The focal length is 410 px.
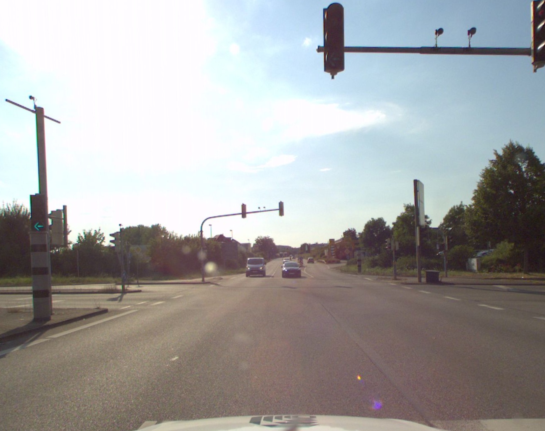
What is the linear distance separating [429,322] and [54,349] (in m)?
8.33

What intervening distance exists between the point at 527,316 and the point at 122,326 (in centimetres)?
1049

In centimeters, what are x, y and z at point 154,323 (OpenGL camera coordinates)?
(-310, -283, -1055)

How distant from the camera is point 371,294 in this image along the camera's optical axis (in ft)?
60.2

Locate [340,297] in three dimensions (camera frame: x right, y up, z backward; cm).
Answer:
(298, -353, -1735)

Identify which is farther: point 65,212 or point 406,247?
point 406,247

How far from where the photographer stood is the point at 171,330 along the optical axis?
934 centimetres

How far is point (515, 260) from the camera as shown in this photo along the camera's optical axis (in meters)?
36.4

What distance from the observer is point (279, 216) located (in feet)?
111

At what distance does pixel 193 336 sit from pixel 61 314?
239 inches

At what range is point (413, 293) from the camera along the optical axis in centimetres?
1836

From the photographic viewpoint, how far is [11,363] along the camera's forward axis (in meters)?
6.38

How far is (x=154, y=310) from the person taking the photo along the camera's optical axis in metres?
13.6

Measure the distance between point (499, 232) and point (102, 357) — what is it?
31672 mm

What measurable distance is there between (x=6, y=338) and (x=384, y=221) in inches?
2737

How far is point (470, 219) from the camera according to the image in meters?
31.0

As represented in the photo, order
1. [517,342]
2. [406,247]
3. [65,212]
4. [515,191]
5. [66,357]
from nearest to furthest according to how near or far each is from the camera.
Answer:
1. [66,357]
2. [517,342]
3. [65,212]
4. [515,191]
5. [406,247]

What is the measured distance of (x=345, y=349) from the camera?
6809mm

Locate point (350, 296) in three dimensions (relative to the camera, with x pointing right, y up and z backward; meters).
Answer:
(3.50, -3.58, -17.89)

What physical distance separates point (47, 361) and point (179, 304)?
29.9ft

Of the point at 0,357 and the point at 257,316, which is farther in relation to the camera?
the point at 257,316

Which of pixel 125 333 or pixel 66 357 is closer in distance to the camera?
pixel 66 357

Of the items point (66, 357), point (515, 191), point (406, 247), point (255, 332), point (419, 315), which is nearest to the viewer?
point (66, 357)
